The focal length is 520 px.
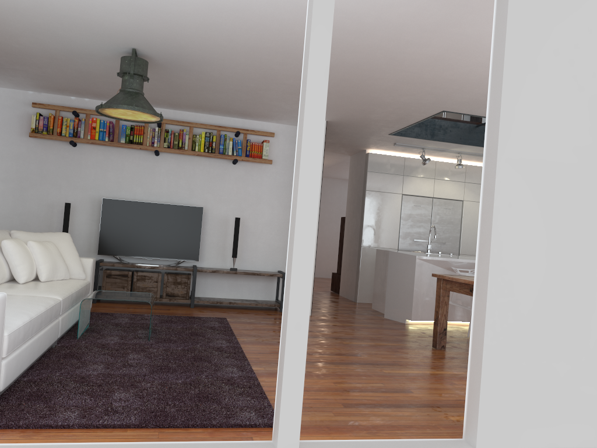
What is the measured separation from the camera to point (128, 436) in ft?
7.97

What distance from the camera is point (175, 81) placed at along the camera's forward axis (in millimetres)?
5402

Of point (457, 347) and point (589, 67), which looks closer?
point (589, 67)

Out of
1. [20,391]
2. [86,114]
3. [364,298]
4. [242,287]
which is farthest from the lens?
[364,298]

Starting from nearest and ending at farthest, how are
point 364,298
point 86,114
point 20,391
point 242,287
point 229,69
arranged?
point 20,391, point 229,69, point 86,114, point 242,287, point 364,298

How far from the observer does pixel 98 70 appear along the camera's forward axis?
207 inches

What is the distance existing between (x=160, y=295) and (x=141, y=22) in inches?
147

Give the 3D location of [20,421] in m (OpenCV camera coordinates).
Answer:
(-1.32, 0.93, 2.45)

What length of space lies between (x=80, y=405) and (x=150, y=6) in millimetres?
2614

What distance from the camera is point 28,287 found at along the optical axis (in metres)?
4.17

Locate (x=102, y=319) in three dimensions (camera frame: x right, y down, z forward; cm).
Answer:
(-193, 94, 509)

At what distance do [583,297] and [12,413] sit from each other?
9.04 feet

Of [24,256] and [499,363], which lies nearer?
[499,363]

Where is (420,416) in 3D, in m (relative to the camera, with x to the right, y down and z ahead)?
(0.72, 1.13, 3.04)

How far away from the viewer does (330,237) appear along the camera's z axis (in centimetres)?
1303

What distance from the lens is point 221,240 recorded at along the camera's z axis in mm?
6890

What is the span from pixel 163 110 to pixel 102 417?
4.87 metres

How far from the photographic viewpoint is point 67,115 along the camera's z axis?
646cm

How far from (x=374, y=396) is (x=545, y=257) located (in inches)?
62.6

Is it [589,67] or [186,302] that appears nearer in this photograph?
[589,67]

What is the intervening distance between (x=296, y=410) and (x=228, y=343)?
2553 millimetres

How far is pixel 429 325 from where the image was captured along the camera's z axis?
260 inches

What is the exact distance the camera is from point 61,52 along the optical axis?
476 cm
